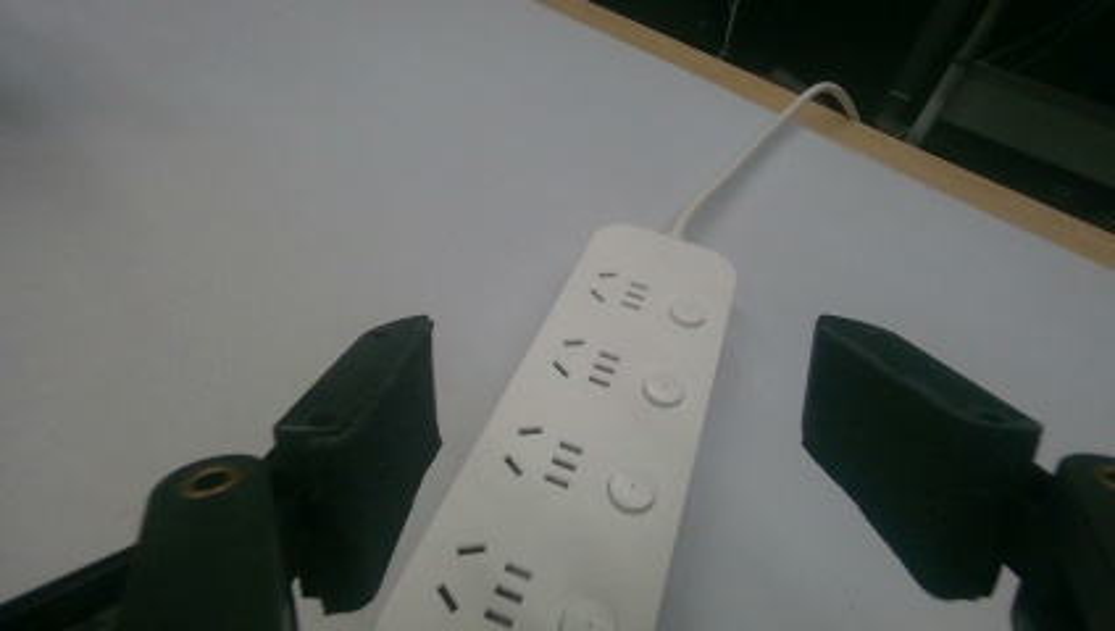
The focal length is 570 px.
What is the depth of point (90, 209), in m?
0.28
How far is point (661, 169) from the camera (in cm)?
36.4
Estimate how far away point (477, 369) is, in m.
0.24
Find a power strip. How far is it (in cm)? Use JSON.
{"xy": [579, 461], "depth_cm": 17.9}
